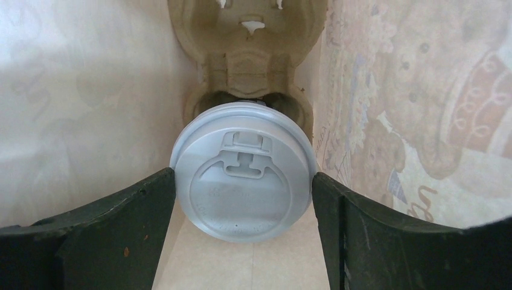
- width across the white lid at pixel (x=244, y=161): 7.9 cm
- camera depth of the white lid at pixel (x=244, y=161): 14.3 cm
